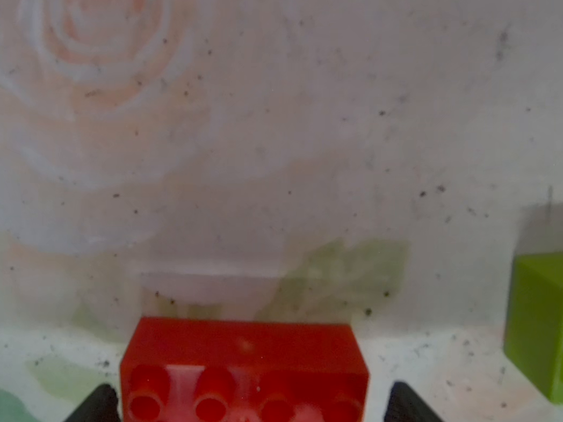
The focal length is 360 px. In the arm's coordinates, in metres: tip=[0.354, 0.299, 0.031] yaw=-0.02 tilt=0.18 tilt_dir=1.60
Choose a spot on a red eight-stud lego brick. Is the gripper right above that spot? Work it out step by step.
Red eight-stud lego brick: pixel (243, 393)
Where the gripper would land: (254, 399)
Offset right in the picture ≈ -0.003 m
Offset up in the picture ≈ 0.004 m
Picture right, in the arm's axes = (cos(yaw), sin(yaw)) = (cos(-0.02), sin(-0.02)) = (1.000, -0.020)
Picture up, in the arm's axes = (-sin(yaw), cos(yaw)) = (0.020, 1.000)
Move = offset right × picture right + offset up × picture up = -0.003 × (1.000, -0.020) + 0.004 × (0.020, 1.000) = (-0.003, 0.004) m
Goal = tip + move = (0.354, 0.299) + (-0.003, 0.004) = (0.351, 0.303) m
Distance to move = √((-0.003)² + 0.004²) = 0.005 m
Lined up (within 0.02 m)? 0.005 < 0.02, so yes
